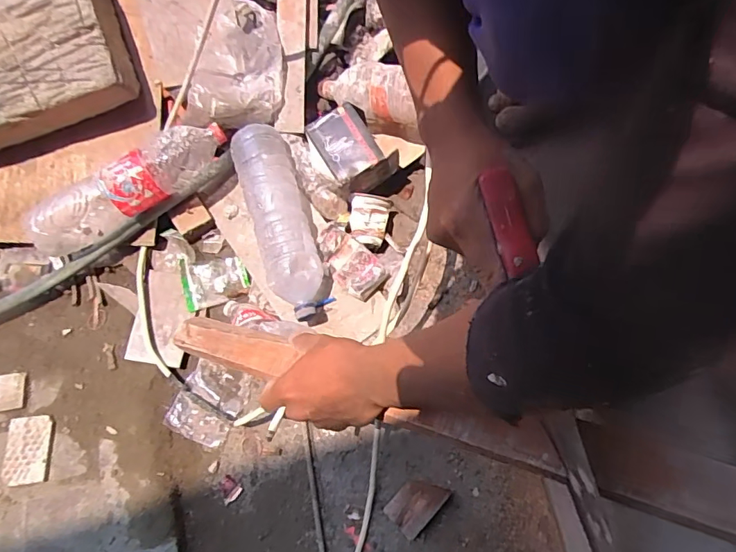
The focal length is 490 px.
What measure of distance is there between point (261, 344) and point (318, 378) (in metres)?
0.123

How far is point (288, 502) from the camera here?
0.691 metres

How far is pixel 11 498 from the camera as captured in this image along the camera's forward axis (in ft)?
2.285

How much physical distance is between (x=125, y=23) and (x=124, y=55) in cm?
7.8

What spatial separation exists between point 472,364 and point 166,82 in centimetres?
76.8

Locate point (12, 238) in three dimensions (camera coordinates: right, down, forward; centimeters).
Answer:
(-59.0, -6.2, 82.3)

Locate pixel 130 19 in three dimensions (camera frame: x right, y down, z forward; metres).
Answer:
(-0.396, -0.427, 0.824)

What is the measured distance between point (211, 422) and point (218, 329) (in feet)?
0.824

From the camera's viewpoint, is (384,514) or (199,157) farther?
(199,157)

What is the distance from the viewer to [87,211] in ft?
2.458

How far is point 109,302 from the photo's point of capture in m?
0.803

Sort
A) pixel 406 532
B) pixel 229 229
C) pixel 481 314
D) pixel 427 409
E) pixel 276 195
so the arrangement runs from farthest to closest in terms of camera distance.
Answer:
1. pixel 229 229
2. pixel 276 195
3. pixel 406 532
4. pixel 427 409
5. pixel 481 314

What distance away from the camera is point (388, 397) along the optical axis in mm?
389

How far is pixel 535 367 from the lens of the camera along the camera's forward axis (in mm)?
240

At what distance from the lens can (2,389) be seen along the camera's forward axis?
2.480 ft

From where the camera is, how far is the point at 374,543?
2.180 feet

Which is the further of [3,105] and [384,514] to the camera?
[3,105]

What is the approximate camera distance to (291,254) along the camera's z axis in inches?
28.30

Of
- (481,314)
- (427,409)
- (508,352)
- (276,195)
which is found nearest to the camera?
(508,352)

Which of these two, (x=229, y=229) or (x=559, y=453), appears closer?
(x=559, y=453)

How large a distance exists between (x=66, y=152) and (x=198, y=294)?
334mm

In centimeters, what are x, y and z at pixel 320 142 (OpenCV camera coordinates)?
(-7.4, -20.8, 77.0)

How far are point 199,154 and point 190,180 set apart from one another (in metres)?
0.044
